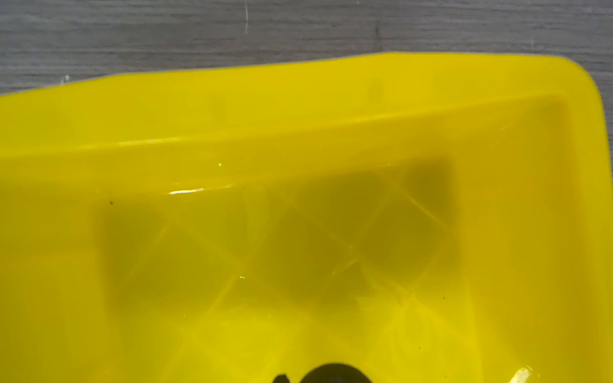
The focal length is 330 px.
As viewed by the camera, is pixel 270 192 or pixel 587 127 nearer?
pixel 587 127

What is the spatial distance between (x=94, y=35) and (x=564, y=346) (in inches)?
8.19

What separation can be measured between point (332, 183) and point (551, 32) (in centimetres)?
13.6

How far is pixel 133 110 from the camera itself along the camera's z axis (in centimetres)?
8.1

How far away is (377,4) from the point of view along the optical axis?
0.515ft

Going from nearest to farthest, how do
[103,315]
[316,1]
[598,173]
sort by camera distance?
[598,173] < [103,315] < [316,1]

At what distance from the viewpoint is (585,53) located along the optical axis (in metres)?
0.155

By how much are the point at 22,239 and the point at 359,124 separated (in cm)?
10.0

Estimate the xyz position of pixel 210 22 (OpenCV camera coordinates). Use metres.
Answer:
(-0.041, -0.069, 0.157)

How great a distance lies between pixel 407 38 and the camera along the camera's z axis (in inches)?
6.13

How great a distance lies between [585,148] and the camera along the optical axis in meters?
0.077

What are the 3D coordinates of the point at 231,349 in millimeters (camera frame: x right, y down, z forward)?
(-30, 61, 139)

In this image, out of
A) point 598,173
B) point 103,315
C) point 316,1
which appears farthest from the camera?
point 316,1

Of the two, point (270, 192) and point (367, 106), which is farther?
point (270, 192)

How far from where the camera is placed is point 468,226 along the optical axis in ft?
0.451

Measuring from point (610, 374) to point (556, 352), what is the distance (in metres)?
0.018

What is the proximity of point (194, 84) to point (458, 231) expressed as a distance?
118 millimetres

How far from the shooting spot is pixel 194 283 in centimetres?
14.1

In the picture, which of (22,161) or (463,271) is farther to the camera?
(463,271)

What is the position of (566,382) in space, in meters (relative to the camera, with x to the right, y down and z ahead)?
(0.080, 0.055, 0.088)

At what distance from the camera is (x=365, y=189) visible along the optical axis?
14.3cm

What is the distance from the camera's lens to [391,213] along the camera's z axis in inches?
5.59

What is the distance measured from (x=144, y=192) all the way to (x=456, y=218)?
13.1 centimetres
